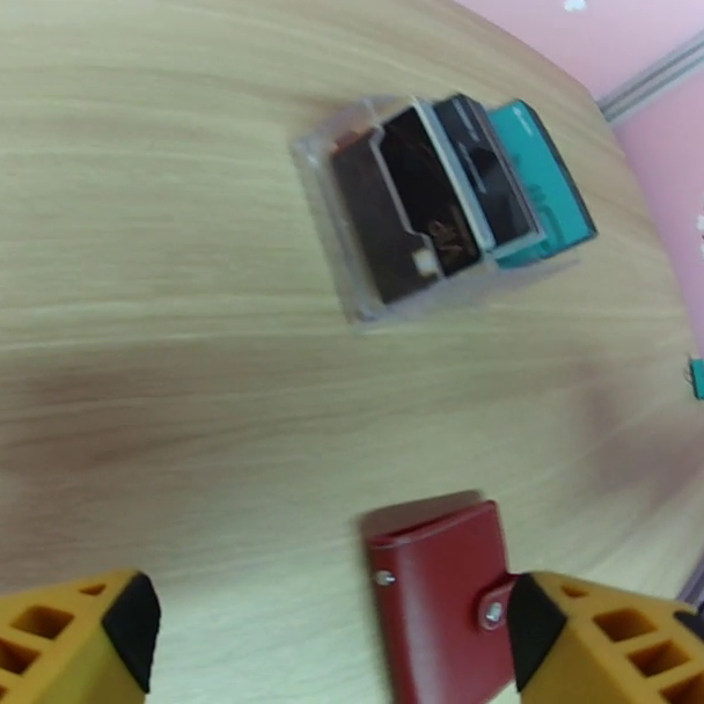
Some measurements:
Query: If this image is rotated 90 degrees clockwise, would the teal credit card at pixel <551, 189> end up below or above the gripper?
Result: below
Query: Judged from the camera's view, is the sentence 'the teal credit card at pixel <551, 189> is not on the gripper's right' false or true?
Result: false
